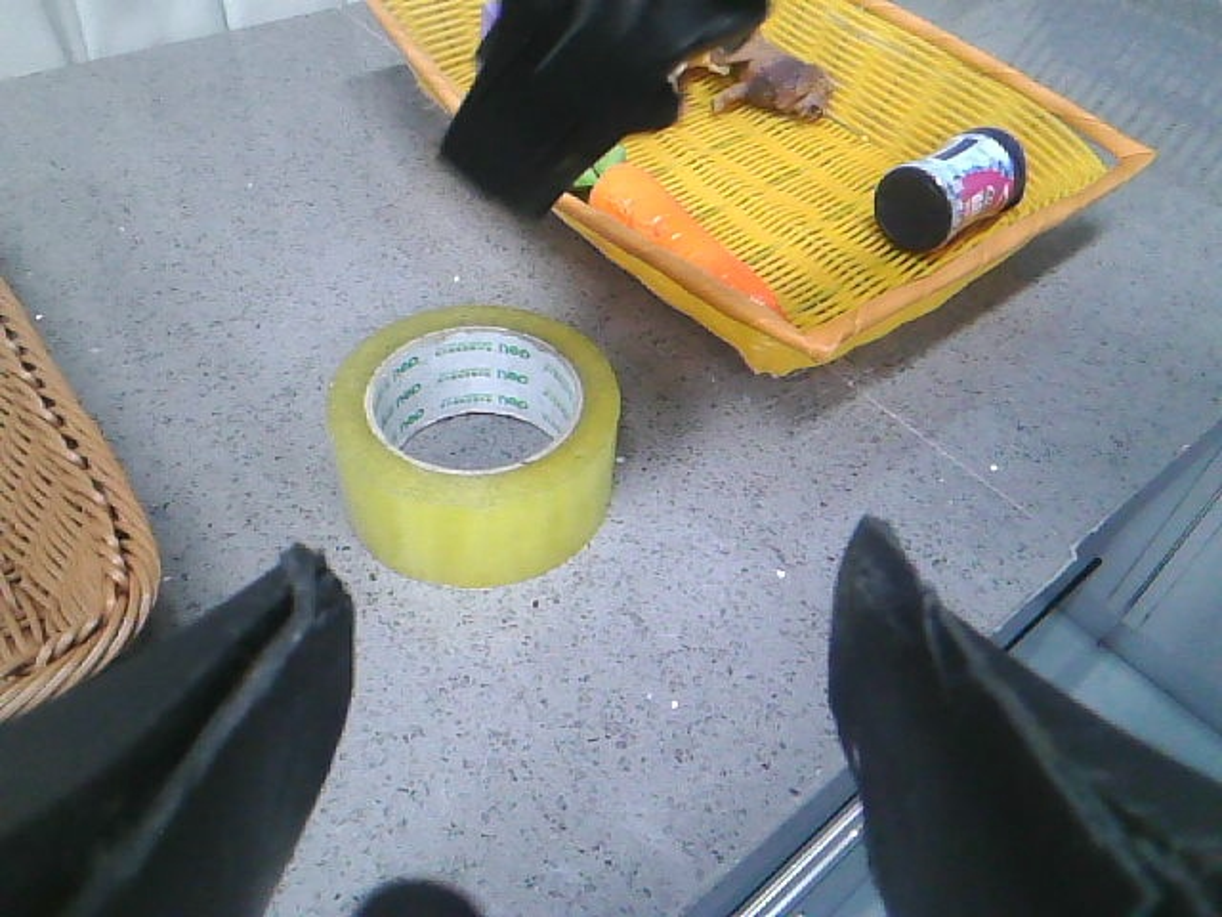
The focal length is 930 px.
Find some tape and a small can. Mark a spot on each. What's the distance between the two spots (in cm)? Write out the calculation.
Tape: at (499, 526), depth ≈ 32.7 cm
Small can: at (974, 180), depth ≈ 48.9 cm
Gap across the image ≈ 27.9 cm
Depth gap = 48.9 - 32.7 = 16.2 cm
Straight-line distance = √(gap across the image² + depth gap²) = √(27.9² + 16.2²) = 32.3 cm
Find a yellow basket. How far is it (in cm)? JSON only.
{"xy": [778, 186], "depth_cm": 55.3}
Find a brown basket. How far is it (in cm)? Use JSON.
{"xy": [79, 549], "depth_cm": 29.0}
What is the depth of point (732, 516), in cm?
38.3
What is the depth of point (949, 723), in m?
0.09
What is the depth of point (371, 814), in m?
0.29
